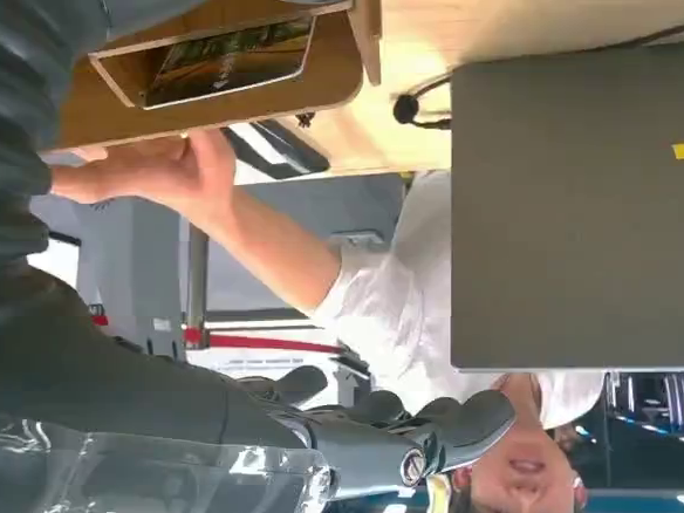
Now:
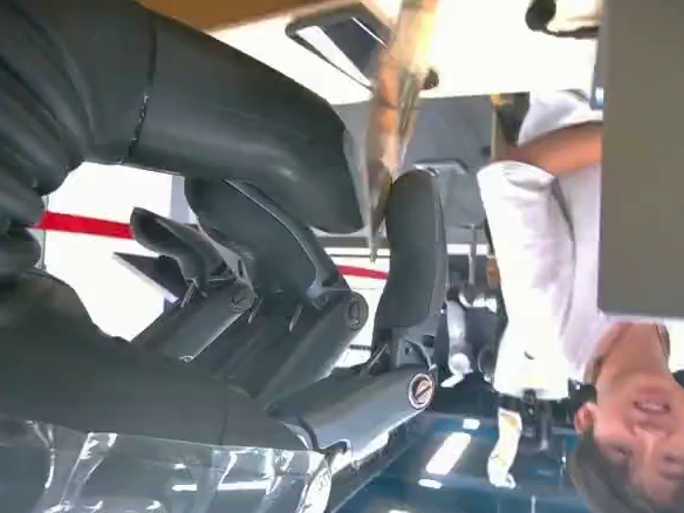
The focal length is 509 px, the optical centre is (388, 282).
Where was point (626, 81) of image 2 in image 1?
[468, 168]
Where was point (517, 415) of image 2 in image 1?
[444, 477]
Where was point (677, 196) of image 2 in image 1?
[510, 262]
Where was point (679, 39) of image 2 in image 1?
[509, 134]
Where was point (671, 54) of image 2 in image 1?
[503, 146]
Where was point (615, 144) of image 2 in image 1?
[461, 221]
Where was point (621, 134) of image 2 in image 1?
[465, 212]
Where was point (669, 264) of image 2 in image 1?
[505, 319]
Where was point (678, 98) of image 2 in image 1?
[509, 182]
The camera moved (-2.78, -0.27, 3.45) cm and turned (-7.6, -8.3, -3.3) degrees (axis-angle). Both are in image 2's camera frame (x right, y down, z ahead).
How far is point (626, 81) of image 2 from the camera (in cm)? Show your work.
In image 1: (468, 168)
Lens distortion: small
With the camera's turn undone = (468, 168) rotated by (7.6, 8.3, 3.3) degrees = (560, 96)
Parallax in x = 560 − 626 = -66 px
Pixels from centre = 560 − 388 = 172 px
Depth = (focal length × move right − pixels from centre × move ahead) ÷ parallax = (509 × (-2.78) − 172 × 3.45) ÷ (-66) = (-1415.02 − 593.4) ÷ (-66) = -2008.42 ÷ (-66) = 30.4 cm
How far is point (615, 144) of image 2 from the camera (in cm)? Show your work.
In image 1: (461, 221)
Lens distortion: small
With the camera's turn undone = (461, 221) rotated by (7.6, 8.3, 3.3) degrees = (547, 154)
Parallax in x = 547 − 615 = -68 px
Pixels from centre = 547 − 388 = 159 px
Depth = (focal length × move right − pixels from centre × move ahead) ÷ parallax = (509 × (-2.78) − 159 × 3.45) ÷ (-68) = (-1415.02 − 548.55) ÷ (-68) = -1963.57 ÷ (-68) = 28.9 cm
